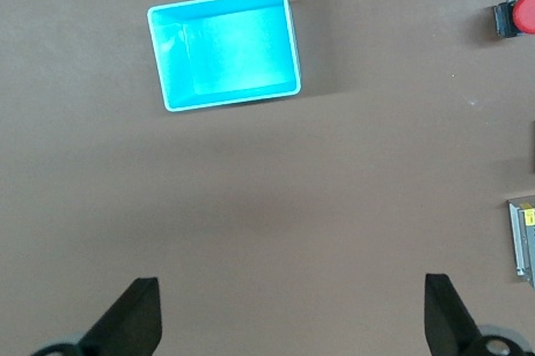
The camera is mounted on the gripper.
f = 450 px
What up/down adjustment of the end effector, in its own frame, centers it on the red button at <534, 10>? up 14.0cm
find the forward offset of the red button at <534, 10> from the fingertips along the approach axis about 27.4cm
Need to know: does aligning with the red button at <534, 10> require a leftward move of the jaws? nope
